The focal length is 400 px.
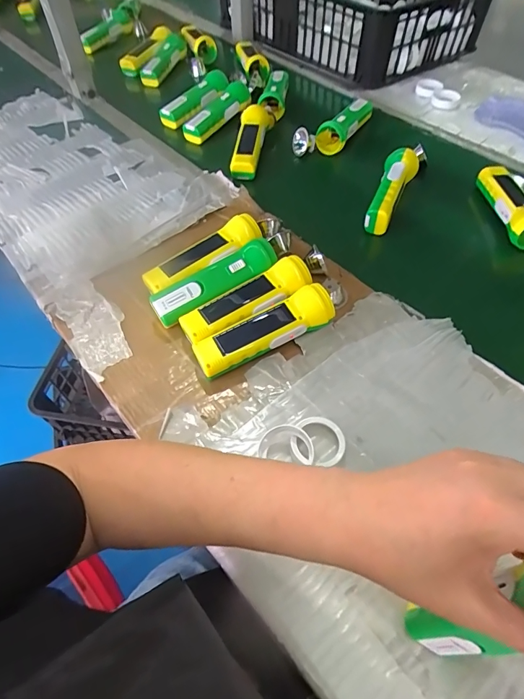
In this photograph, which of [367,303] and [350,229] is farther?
[350,229]

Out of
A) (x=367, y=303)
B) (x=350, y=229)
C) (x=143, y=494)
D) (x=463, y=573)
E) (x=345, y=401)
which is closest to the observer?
(x=463, y=573)

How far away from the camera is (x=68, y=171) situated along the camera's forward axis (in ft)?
2.311

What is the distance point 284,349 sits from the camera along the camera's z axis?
0.467m

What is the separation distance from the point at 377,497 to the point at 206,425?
0.744 ft

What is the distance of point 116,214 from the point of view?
2.033 ft

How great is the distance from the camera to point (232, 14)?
3.342 feet

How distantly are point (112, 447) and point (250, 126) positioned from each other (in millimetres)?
640

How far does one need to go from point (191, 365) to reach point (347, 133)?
0.524m

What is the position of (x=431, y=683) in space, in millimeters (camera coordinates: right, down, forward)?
(124, 243, 292)

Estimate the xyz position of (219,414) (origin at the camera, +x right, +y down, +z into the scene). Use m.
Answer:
(-0.045, 0.068, 0.420)

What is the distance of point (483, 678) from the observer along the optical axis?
0.966ft

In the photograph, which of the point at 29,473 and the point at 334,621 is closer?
the point at 29,473

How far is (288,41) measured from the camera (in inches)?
39.64

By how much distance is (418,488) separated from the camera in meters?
0.209

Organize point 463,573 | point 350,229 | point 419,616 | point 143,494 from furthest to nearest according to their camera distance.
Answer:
point 350,229 → point 419,616 → point 143,494 → point 463,573

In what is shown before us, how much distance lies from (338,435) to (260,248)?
25.5 centimetres

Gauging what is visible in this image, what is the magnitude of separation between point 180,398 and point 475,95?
0.914 metres

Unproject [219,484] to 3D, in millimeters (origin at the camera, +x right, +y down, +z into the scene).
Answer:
(-27, 86, 255)

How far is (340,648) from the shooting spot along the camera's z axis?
304mm

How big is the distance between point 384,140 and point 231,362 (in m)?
0.612

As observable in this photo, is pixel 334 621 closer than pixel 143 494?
No

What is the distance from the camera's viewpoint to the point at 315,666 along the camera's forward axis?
0.300m
